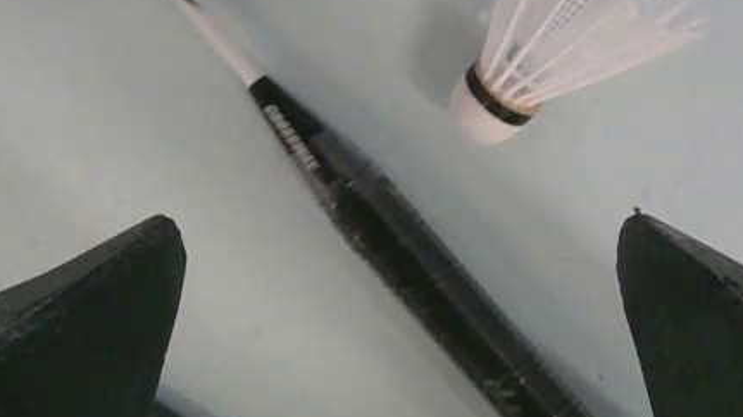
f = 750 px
Compared with the jaws, the handle at 474,347 is off to the right.
From where the picture was taken, the handle at 474,347 is about 0.26 m away.
